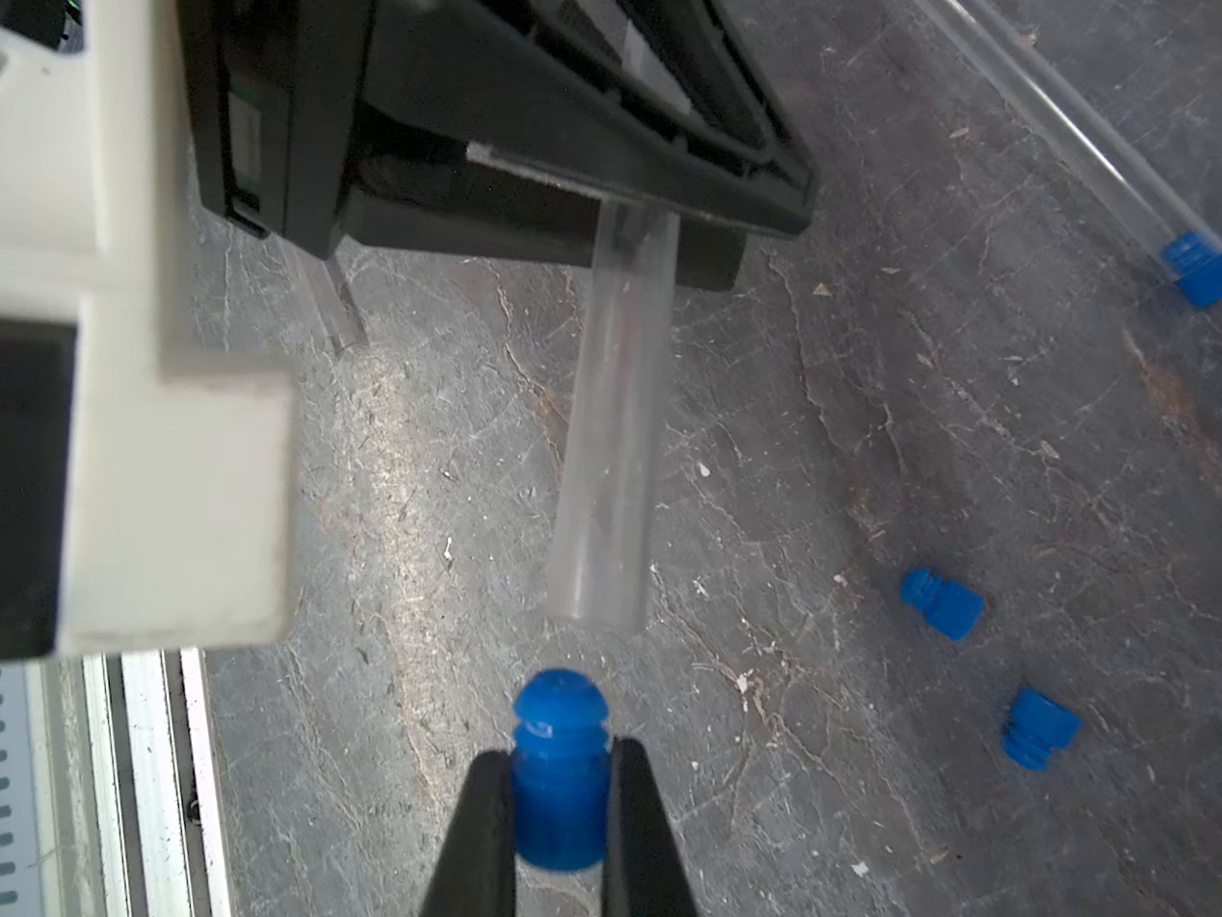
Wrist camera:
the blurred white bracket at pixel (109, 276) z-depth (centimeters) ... 6
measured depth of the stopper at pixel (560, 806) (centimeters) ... 9
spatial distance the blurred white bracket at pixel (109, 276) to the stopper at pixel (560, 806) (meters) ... 0.08
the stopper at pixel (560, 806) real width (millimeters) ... 14
